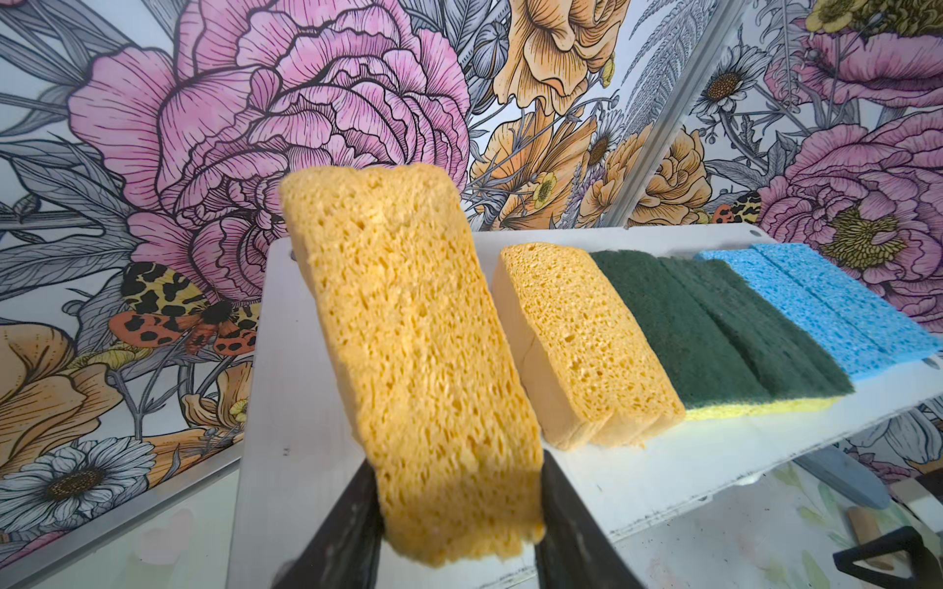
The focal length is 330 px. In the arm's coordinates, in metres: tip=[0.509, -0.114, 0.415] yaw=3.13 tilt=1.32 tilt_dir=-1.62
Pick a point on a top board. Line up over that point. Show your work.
Top board: at (285, 382)
Going straight down, the gripper lands at: (457, 475)
Offset right in the image ≈ -0.075 m
Offset up in the image ≈ 0.053 m
Image right, in the arm's axes = (cos(yaw), sin(yaw)) = (cos(3.13), sin(3.13)) = (-1.000, 0.012)
Image up, in the arm's axes = (-sin(yaw), cos(yaw)) = (-0.012, -1.000)
Move = offset right · image right + offset up · image up = -0.075 · (-1.000, 0.012) + 0.053 · (-0.012, -1.000) = (0.074, -0.054) m
New position = tip + move = (0.509, -0.114) + (0.074, -0.054) = (0.583, -0.168) m
Length of the move = √(0.074² + (-0.054)²) = 0.092 m
Lined up to begin with (within 0.02 m)? 0.092 ≥ 0.02, so no
